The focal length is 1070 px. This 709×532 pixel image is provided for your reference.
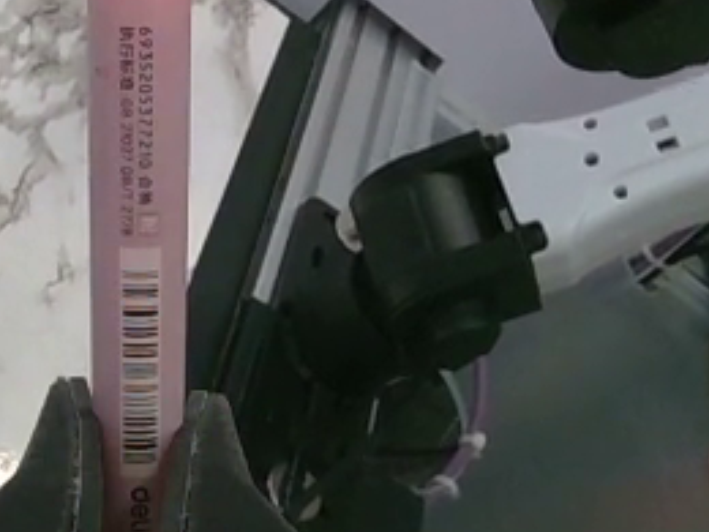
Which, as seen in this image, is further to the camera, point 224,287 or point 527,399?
point 527,399

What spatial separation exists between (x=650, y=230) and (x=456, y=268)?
81mm

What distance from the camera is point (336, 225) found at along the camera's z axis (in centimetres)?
61.7

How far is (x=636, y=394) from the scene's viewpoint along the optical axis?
2.471 ft

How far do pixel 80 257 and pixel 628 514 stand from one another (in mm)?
380

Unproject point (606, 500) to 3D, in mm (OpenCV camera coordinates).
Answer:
(150, 142, 671)

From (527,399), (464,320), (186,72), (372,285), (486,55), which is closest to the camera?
(186,72)

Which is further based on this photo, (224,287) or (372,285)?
(224,287)

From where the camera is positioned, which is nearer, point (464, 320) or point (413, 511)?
point (464, 320)

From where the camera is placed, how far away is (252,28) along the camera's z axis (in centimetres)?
68.2

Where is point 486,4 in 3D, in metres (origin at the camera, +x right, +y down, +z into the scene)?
(0.088, -0.179, 0.755)

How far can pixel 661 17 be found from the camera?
0.29m

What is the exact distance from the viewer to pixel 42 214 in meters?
0.49

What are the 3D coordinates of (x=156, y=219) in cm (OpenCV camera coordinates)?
(-2.2, -0.5, 11.5)

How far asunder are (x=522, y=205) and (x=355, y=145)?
9.70 inches

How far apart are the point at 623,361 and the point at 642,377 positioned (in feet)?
0.06

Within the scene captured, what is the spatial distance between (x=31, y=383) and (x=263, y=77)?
28.7cm

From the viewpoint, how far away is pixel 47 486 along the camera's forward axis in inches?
3.98

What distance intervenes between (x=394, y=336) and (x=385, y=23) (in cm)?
36.5

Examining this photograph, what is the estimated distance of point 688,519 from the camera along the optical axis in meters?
0.72

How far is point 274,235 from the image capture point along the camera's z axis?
596 mm

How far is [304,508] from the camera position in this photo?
19.75 inches

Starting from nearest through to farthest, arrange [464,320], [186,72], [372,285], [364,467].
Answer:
[186,72] < [464,320] < [372,285] < [364,467]
